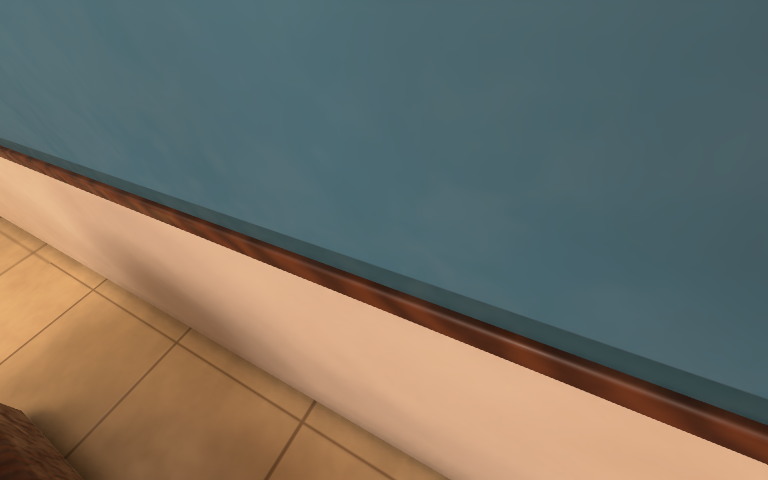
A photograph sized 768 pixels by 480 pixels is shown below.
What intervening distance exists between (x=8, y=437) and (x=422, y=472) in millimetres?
806

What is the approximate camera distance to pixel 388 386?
1.366 feet

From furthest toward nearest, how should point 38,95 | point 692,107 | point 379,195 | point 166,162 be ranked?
1. point 38,95
2. point 166,162
3. point 379,195
4. point 692,107

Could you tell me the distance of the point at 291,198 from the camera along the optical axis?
170 millimetres

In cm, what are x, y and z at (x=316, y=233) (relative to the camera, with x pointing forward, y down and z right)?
(18.2, -0.3, -3.6)

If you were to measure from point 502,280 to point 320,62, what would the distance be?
0.10 m

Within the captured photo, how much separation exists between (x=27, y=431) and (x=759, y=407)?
1.16 metres

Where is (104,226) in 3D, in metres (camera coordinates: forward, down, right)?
(0.581, -0.023, -0.473)

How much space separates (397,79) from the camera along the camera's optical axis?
9.7 centimetres

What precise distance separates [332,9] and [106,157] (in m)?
0.26

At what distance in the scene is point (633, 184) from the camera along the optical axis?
3.38 inches

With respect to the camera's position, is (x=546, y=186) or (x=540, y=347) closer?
(x=546, y=186)

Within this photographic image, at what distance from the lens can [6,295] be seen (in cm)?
117.5

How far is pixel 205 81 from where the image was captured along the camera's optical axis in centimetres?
13.9

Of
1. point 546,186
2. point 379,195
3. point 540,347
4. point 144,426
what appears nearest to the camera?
point 546,186

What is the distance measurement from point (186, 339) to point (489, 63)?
108.2 cm

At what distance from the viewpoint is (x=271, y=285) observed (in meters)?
0.37

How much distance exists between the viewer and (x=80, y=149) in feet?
0.90

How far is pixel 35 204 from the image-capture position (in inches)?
31.10

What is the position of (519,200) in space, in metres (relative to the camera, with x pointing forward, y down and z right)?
(0.105, -0.012, 0.042)

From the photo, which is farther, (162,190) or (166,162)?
(162,190)

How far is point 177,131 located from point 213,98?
0.163ft

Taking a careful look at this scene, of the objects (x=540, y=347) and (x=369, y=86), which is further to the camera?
(x=540, y=347)
